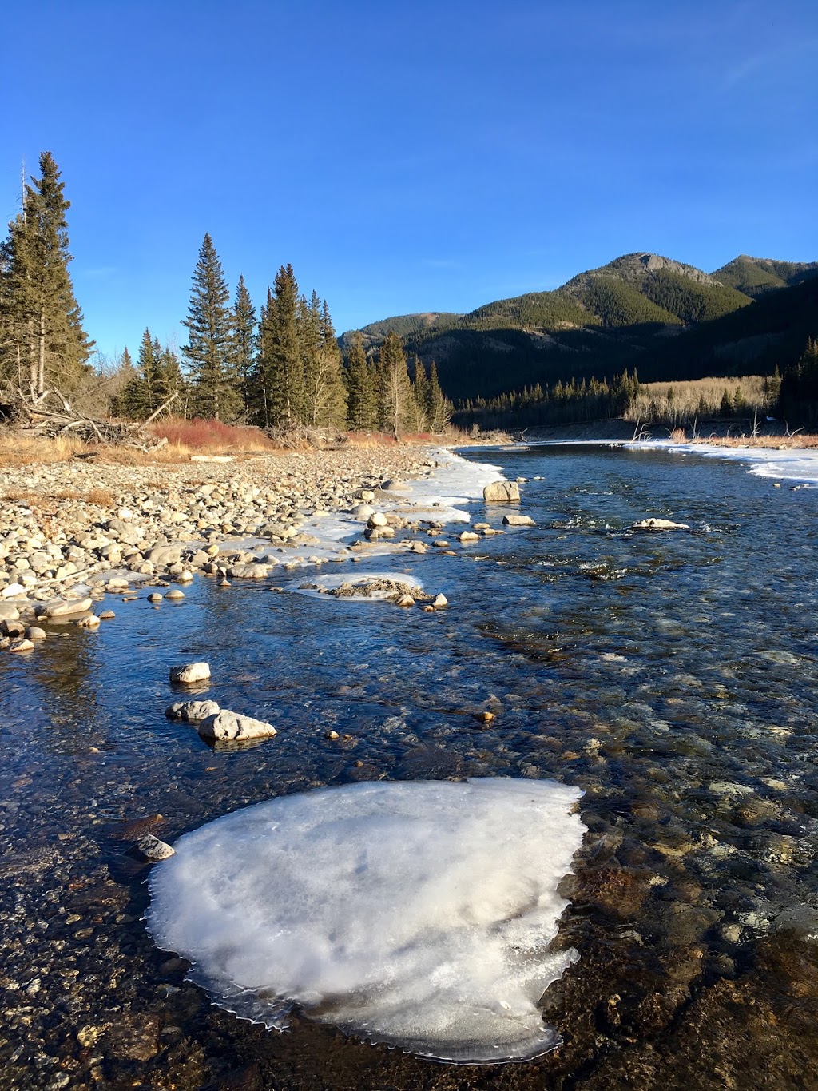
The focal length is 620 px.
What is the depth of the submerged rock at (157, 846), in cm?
323.0
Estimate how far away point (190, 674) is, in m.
5.590
